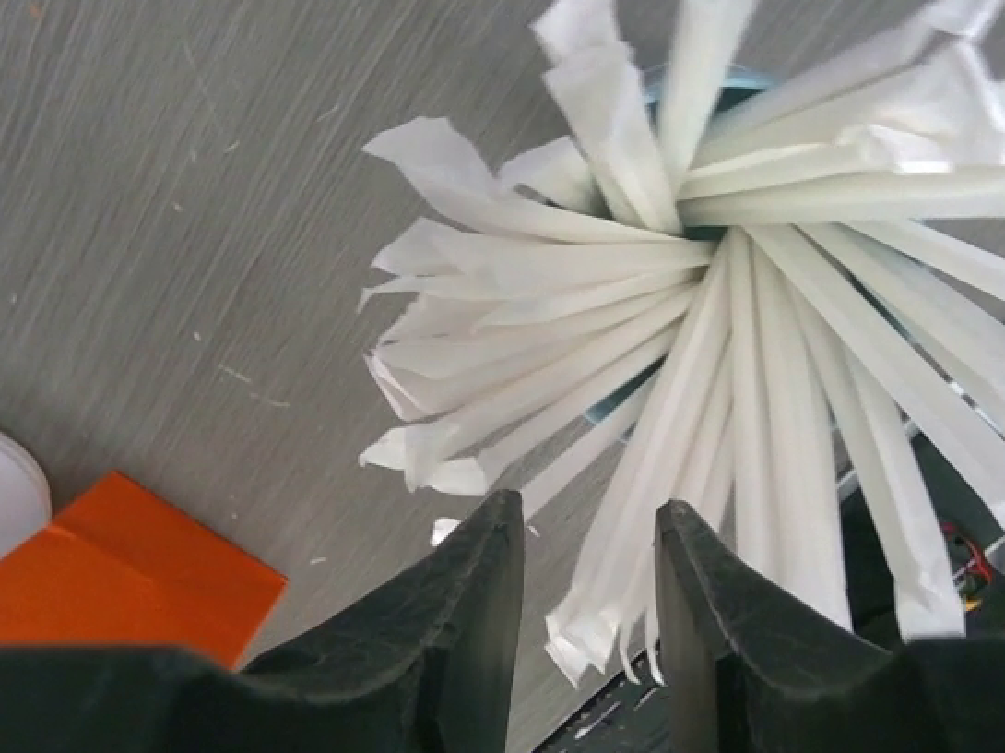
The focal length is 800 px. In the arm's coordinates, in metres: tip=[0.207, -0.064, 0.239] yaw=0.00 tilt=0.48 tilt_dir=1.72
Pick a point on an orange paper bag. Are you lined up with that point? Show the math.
Orange paper bag: at (126, 578)
Going straight down, the gripper lands at: (608, 392)
Gap right in the image ≈ -0.240 m
Gap up in the image ≈ -0.148 m
Image right, in the arm's axes = (cos(yaw), sin(yaw)) = (cos(0.00), sin(0.00)) = (1.000, 0.000)
Image up, in the arm's axes = (-sin(yaw), cos(yaw)) = (0.000, 1.000)
Move = gap right * image right + gap up * image up = -0.240 * (1.000, 0.000) + (-0.148) * (0.000, 1.000) = (-0.240, -0.148) m
Goal = tip + move = (0.207, -0.064) + (-0.240, -0.148) = (-0.033, -0.212) m
Distance to move = sqrt((-0.240)^2 + (-0.148)^2) = 0.282 m
Lined up (within 0.02 m)? 0.282 >= 0.02, so no
